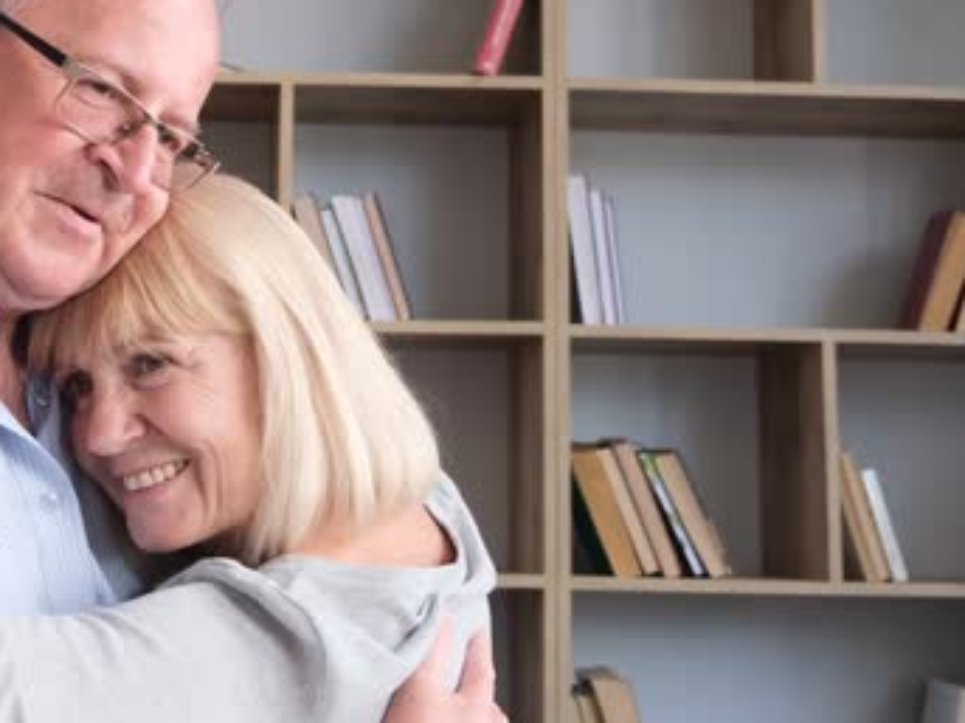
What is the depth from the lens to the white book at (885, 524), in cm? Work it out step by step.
Edges: (864, 466), (900, 582)
Actual size across the line of sight ≈ 21.6 cm
Size in pixels = √((900 − 864)² + (582 − 466)²) = 121 px
Focal length ≈ 1930 px
Distance from the camera = focal length × actual size / size in pixels = 1930 × 21.6 / 121 = 344.5 cm
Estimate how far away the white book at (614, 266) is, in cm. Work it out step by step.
Edges: (607, 193), (620, 323)
Actual size across the line of sight ≈ 23.8 cm
Size in pixels = √((620 − 607)² + (323 − 193)²) = 131 px
Distance from the camera = focal length × actual size / size in pixels = 1930 × 23.8 / 131 = 350.6 cm
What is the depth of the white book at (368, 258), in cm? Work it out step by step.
Edges: (344, 194), (383, 321)
Actual size across the line of sight ≈ 24.1 cm
Size in pixels = √((383 − 344)² + (321 − 194)²) = 133 px
Distance from the camera = focal length × actual size / size in pixels = 1930 × 24.1 / 133 = 349.7 cm
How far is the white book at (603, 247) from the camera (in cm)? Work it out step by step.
Edges: (597, 188), (613, 325)
Actual size across the line of sight ≈ 25.0 cm
Size in pixels = √((613 − 597)² + (325 − 188)²) = 138 px
Distance from the camera = focal length × actual size / size in pixels = 1930 × 25.0 / 138 = 349.6 cm
